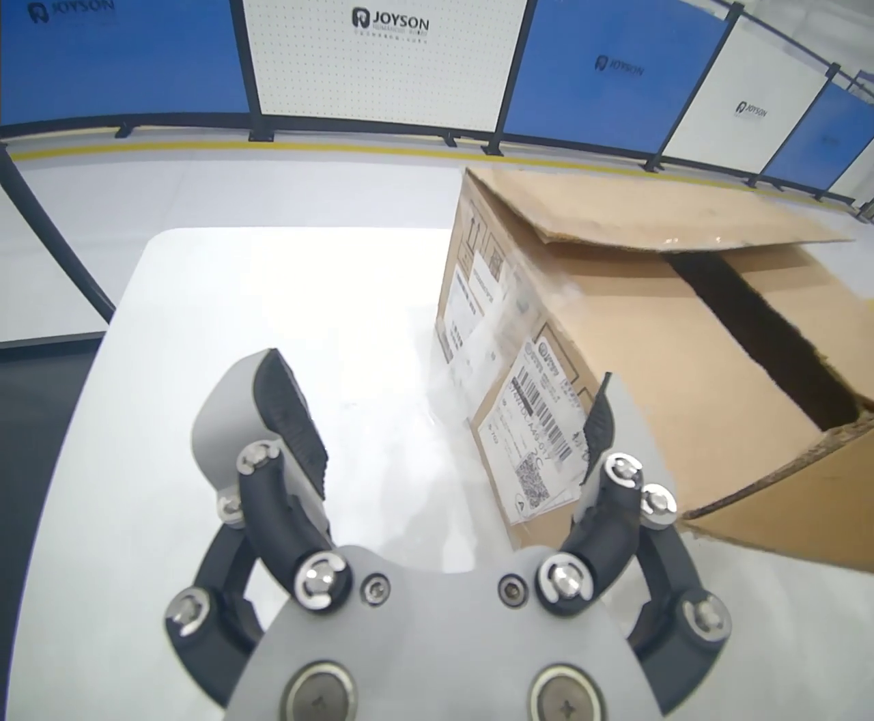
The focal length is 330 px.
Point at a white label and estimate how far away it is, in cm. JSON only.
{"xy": [532, 439], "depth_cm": 18.8}
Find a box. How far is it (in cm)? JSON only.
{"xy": [687, 291], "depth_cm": 19.0}
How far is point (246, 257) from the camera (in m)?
0.369
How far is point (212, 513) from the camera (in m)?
0.217
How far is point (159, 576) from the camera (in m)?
0.190
